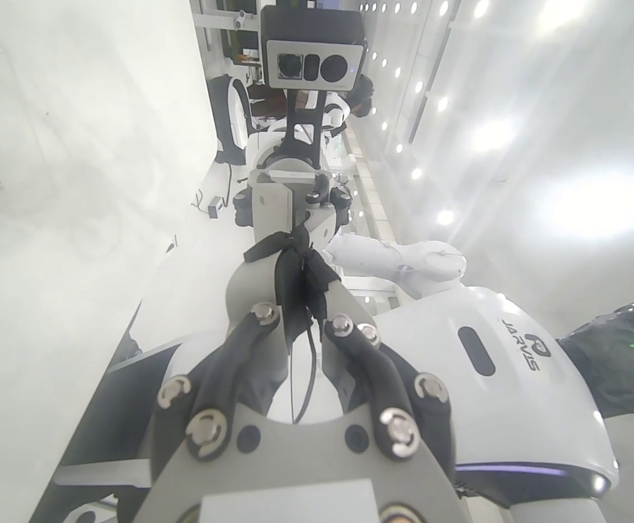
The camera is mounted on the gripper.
distance from point [211, 45] to point [386, 160], in meters? 5.13 metres.
From the camera, how far is point [211, 45], in meters? 2.24 metres.
Camera distance of point [386, 160], in meters? 6.52 metres.
